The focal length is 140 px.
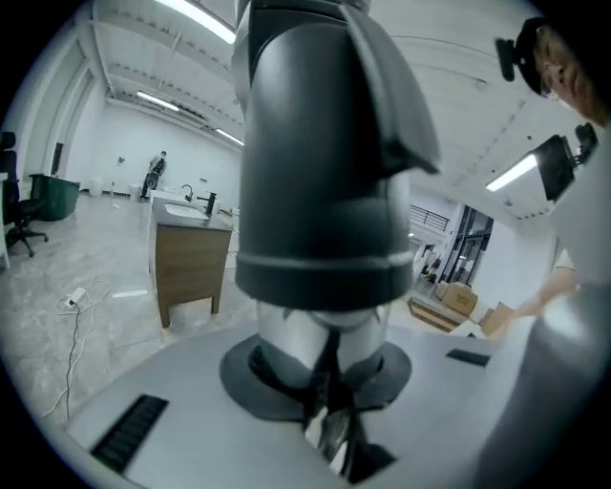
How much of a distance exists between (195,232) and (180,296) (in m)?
0.45

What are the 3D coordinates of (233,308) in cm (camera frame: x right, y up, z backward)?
(-68.2, -59.6, -117.3)

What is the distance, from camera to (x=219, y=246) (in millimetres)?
882

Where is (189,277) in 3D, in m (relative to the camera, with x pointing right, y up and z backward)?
(-0.757, -0.214, -0.760)

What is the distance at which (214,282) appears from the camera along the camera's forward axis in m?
0.93

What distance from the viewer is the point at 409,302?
2.76m

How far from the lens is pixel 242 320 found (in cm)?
109.9

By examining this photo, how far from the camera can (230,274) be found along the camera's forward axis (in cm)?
167.0

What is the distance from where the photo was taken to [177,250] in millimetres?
651

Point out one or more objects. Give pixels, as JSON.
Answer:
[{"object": "dark sleeve", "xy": [324, 143]}]

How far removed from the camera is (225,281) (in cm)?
150.1

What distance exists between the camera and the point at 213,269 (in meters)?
0.90
